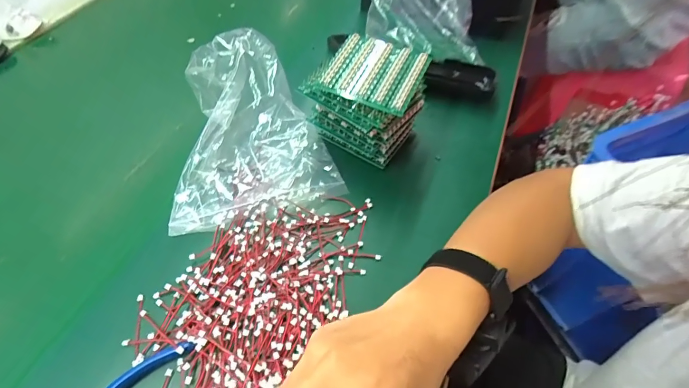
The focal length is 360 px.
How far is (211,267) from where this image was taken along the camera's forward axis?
0.33m

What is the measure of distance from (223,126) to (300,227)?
5.48 inches

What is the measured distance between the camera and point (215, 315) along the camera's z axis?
300mm

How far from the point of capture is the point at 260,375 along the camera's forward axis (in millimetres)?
277

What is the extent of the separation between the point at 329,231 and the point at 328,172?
72 millimetres

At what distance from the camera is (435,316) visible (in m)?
0.23

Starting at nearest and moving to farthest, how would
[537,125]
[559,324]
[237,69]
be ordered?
[237,69]
[559,324]
[537,125]

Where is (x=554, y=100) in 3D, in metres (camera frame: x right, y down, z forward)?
(0.707, -0.316, 1.216)

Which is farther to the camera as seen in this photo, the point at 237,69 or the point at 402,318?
the point at 237,69

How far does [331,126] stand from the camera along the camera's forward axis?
39.1cm

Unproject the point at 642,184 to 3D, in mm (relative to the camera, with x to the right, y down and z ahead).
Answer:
(231, -7, 281)

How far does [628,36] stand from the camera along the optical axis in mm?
934

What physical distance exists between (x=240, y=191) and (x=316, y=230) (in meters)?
0.09

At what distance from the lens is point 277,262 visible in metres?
0.34

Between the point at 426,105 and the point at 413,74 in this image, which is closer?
the point at 413,74

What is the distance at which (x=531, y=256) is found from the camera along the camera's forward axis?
12.11 inches

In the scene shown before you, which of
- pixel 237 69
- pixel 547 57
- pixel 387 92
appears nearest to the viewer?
pixel 387 92

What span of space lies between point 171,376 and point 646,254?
15.05 inches

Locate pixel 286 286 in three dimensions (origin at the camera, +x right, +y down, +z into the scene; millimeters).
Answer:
(-50, 81, 316)

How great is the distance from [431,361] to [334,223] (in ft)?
0.56

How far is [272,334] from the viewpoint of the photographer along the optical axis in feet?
0.96

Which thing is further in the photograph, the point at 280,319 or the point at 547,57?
the point at 547,57

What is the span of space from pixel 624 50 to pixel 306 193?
1.06m
